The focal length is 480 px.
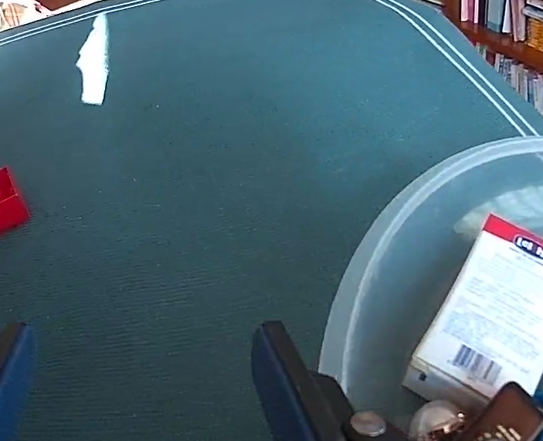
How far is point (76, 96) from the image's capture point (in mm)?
335

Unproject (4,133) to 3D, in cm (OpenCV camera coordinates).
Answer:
(-19.6, -6.6, 30.9)

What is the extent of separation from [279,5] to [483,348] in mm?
377

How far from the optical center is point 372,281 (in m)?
0.165

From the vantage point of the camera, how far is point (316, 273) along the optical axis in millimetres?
207

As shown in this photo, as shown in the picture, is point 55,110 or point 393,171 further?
point 55,110

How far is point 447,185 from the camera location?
0.191 meters

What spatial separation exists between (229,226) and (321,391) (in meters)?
0.144

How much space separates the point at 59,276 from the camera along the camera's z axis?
21.2 cm

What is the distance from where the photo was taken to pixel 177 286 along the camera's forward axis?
206 mm

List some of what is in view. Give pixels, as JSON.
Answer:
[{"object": "clear bowl", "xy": [375, 255]}]

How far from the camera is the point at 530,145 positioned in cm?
19.6

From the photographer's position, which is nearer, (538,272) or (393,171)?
(538,272)

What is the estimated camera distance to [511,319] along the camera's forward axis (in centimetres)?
15.5

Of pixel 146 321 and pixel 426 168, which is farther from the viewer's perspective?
pixel 426 168

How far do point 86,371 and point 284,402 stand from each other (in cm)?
11.8

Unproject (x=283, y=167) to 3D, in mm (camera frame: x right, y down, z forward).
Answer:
(7, -28, 257)

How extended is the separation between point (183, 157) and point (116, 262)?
0.264 feet
